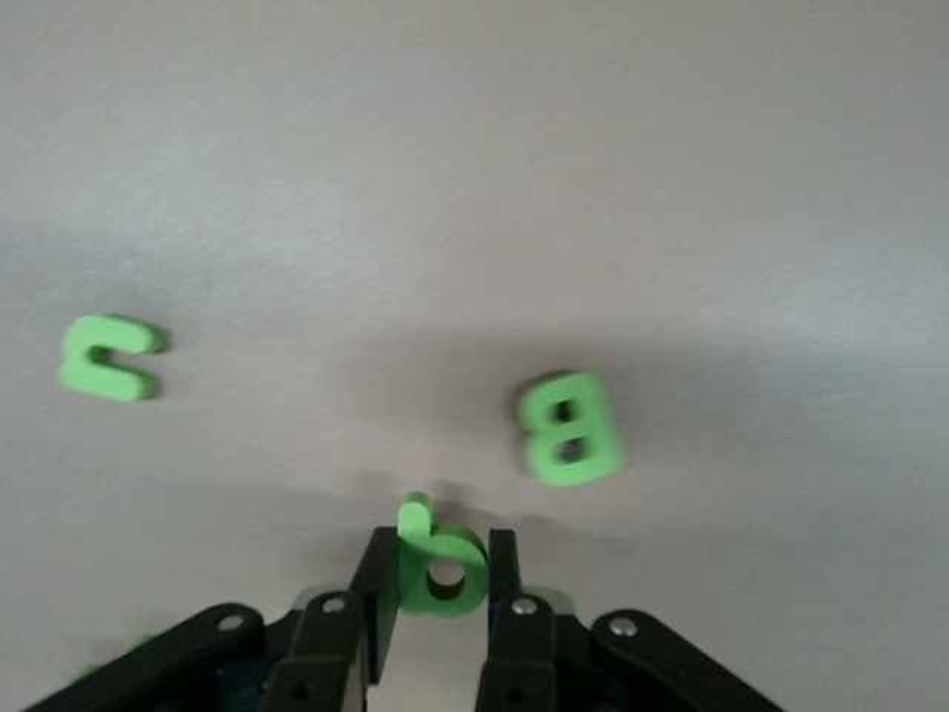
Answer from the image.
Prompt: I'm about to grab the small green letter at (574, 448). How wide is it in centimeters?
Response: The real-world width of the small green letter at (574, 448) is close to 2.5 cm.

